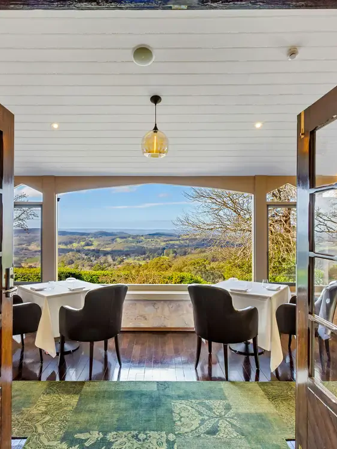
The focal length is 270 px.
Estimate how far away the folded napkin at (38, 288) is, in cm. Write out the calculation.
Opposite edges: (30, 289), (46, 288)
Actual size: about 19.6 cm
Size in pixels = sqrt((46 - 30)^2 + (289 - 288)^2) = 16 px
Distance = focal length * actual size / size in pixels = 270 * 19.6 / 16 = 330.8 cm
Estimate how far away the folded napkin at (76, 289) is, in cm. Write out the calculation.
Opposite edges: (68, 289), (85, 288)
Actual size: about 20.6 cm
Size in pixels = sqrt((85 - 68)^2 + (289 - 288)^2) = 17 px
Distance = focal length * actual size / size in pixels = 270 * 20.6 / 17 = 327.2 cm
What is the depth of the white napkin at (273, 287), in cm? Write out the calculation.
Opposite edges: (266, 286), (280, 288)
Actual size: about 18.6 cm
Size in pixels = sqrt((280 - 266)^2 + (288 - 286)^2) = 14 px
Distance = focal length * actual size / size in pixels = 270 * 18.6 / 14 = 358.7 cm
